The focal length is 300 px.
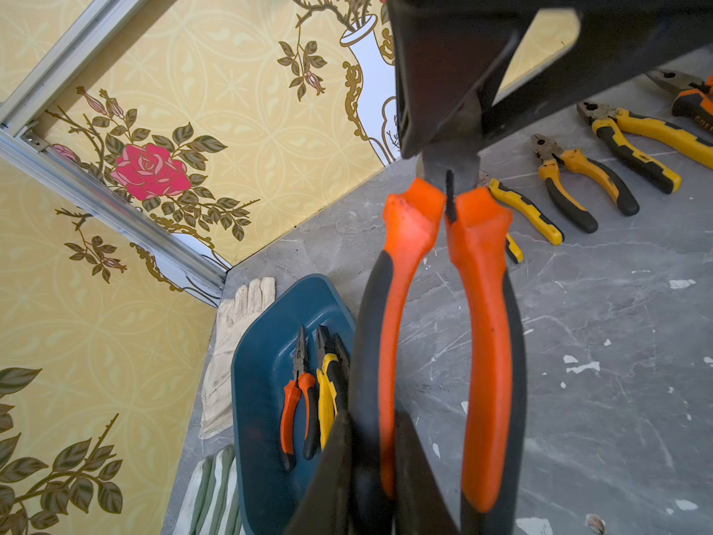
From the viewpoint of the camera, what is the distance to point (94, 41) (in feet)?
1.352

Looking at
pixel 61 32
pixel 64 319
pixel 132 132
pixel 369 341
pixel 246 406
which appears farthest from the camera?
pixel 132 132

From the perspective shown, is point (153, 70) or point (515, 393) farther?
point (153, 70)

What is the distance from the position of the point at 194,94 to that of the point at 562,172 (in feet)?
1.844

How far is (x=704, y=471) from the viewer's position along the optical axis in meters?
0.178

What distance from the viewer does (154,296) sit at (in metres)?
0.607

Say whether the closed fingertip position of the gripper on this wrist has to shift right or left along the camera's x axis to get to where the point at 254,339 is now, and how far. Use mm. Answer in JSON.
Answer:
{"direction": "left", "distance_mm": 144}

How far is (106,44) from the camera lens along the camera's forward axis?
0.430 m

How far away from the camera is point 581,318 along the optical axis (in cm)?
25.6

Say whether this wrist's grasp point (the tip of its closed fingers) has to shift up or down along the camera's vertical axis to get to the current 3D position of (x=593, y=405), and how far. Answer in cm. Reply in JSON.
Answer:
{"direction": "down", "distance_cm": 5.1}

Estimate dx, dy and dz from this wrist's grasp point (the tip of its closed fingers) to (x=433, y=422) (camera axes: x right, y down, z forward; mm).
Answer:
(69, 88, 184)

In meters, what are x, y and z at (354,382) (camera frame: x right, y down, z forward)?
(0.000, 0.029, 0.082)

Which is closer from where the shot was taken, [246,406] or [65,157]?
[246,406]

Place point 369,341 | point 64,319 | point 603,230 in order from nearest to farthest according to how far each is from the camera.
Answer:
1. point 369,341
2. point 603,230
3. point 64,319

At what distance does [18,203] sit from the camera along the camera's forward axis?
1.587ft

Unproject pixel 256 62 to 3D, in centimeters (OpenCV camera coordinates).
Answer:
(-16.1, -31.0, 47.8)

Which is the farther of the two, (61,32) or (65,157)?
(65,157)

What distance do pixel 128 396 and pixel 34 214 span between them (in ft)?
1.024

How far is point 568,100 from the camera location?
70 mm

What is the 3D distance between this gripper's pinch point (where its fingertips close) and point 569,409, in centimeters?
21.8

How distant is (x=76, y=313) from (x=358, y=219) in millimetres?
476

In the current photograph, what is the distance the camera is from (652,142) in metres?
0.301

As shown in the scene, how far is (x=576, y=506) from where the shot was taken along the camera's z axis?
0.661 ft

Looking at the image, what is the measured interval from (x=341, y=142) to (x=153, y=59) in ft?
1.034

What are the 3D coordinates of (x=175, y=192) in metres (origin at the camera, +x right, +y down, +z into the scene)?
(-0.362, -0.142, 0.607)

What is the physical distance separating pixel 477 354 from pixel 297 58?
21.15 inches

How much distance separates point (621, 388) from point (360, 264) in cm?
32.5
